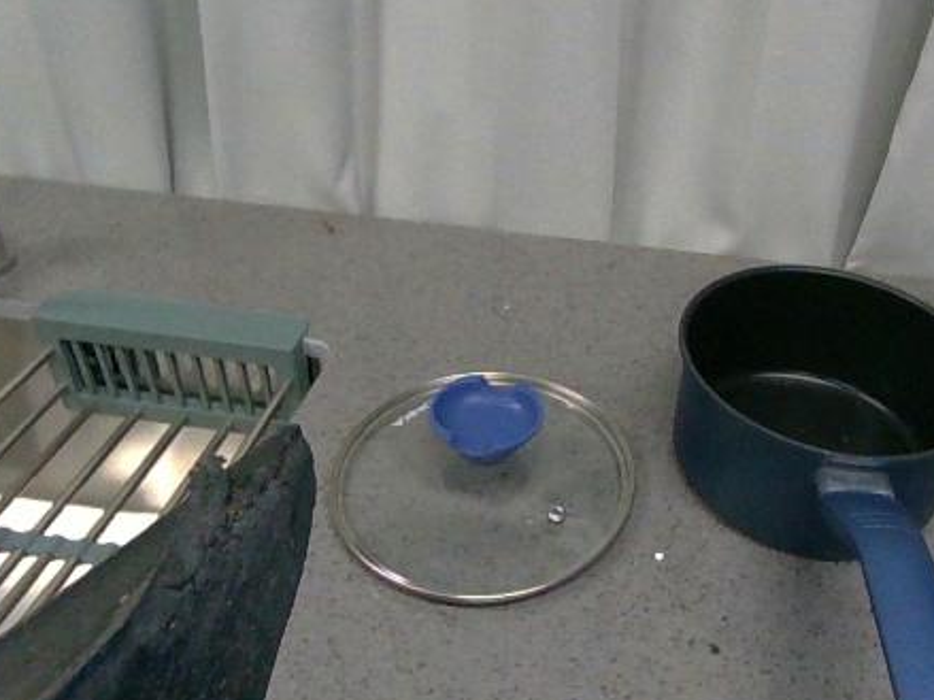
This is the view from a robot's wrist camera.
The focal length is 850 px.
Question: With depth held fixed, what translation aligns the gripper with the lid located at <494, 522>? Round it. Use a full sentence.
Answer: The planar move that aligns the end effector with the lid located at <494, 522> is 6 cm to the left and 26 cm down.

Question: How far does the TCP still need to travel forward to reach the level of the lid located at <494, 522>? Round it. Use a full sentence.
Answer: The forward distance from the fingertips along the approach axis to the lid located at <494, 522> is 26 cm.

